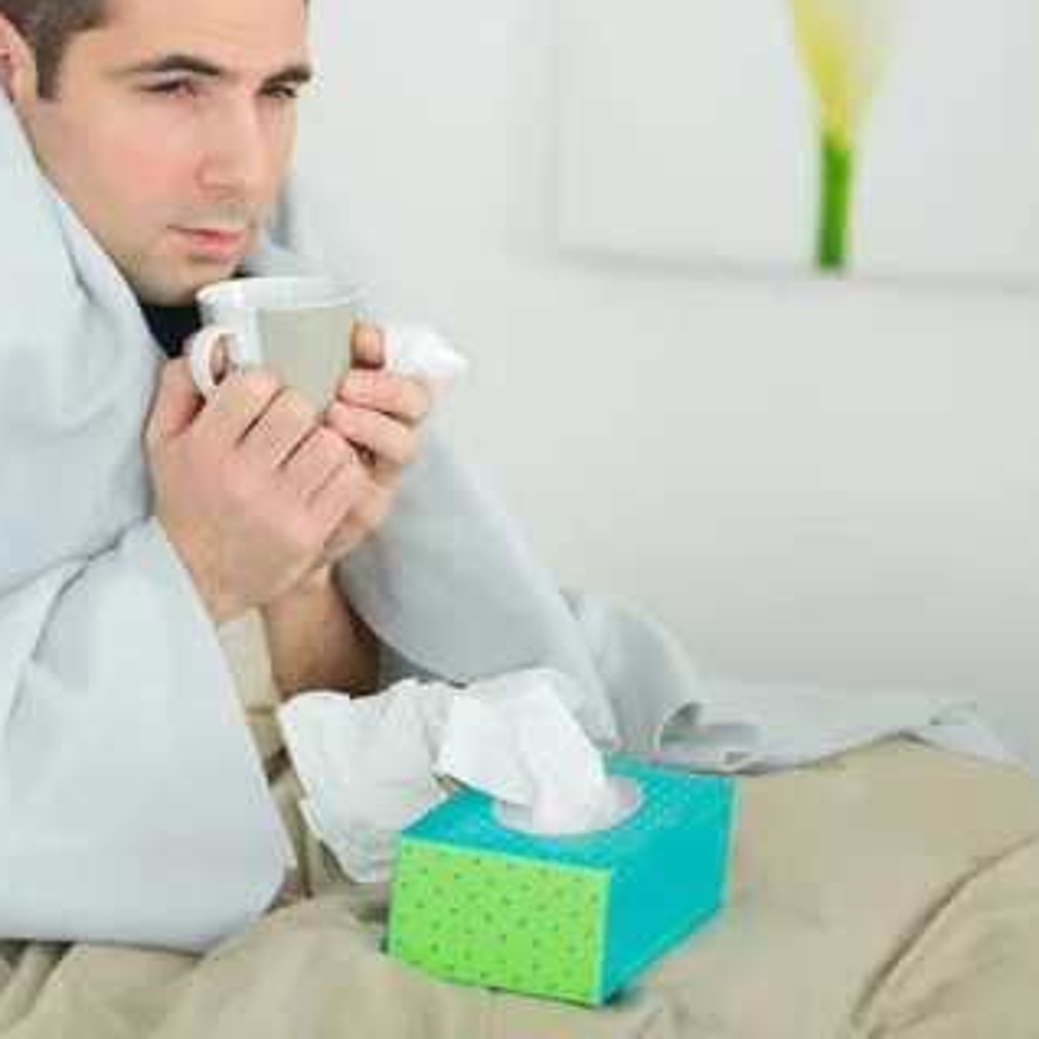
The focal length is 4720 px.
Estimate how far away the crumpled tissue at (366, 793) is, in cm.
265.7
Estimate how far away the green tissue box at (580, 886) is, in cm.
245.2
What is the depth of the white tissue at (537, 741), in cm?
251.7
